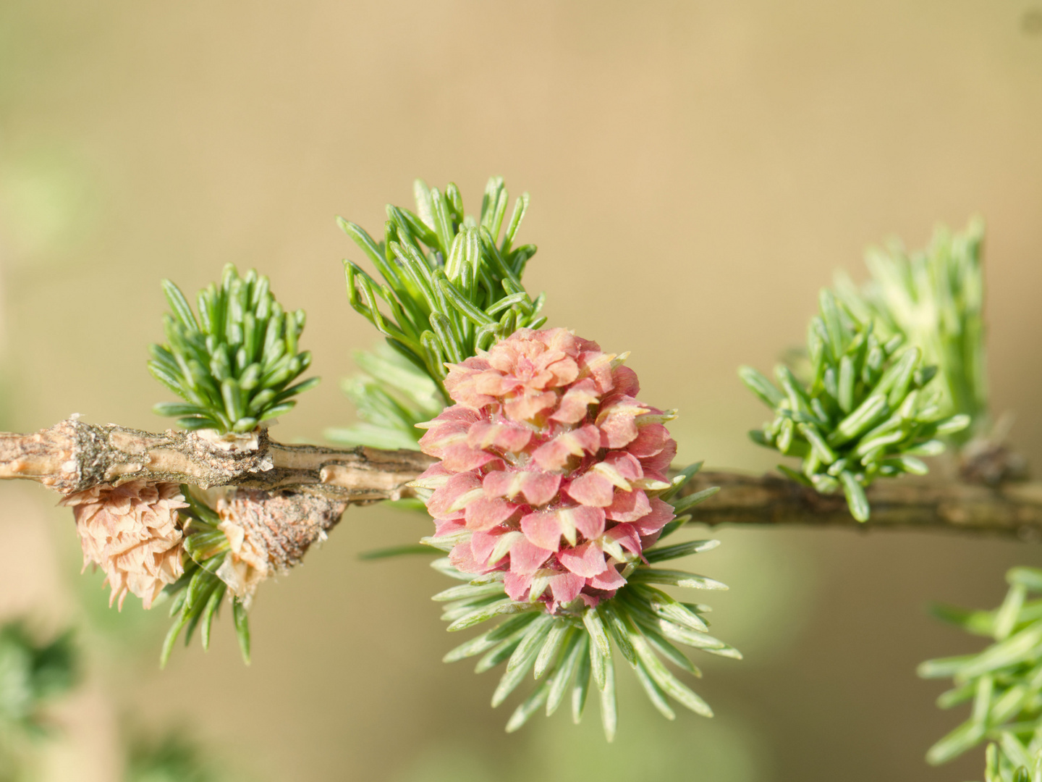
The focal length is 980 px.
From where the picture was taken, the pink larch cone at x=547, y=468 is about 6.2 centimeters away.
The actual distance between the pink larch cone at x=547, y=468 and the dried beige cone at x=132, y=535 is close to 3.0 centimeters.
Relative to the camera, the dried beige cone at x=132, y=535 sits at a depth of 6.9 centimeters.
